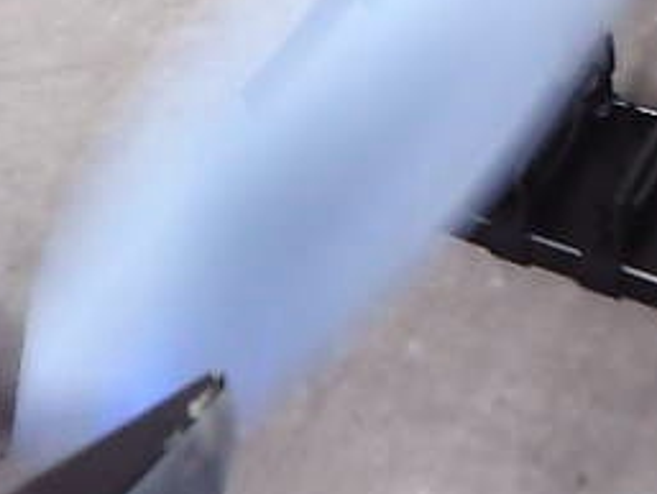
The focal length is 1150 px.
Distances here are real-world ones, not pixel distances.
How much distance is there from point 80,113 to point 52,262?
0.114m

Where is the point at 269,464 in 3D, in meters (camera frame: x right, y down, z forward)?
(-0.027, 0.106, 0.582)

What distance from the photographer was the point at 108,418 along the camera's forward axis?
368mm

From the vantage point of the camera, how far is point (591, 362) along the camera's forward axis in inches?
22.12

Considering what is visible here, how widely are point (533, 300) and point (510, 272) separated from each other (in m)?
0.023

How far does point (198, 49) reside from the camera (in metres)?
0.770

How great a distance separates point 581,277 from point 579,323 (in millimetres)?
25

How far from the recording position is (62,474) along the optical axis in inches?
4.21

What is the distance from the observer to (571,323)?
57.6 centimetres

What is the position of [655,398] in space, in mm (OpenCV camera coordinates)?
(156, 73, 541)

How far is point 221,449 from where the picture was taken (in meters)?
0.128

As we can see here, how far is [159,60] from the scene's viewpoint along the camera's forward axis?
30.48 inches

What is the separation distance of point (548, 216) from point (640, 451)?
0.454 feet

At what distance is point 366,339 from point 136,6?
13.01 inches

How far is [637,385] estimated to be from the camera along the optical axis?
21.55 inches

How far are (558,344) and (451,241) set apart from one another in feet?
0.294

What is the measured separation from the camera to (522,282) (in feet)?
1.965

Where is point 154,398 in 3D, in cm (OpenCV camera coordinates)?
(-5.2, 4.5, 36.6)
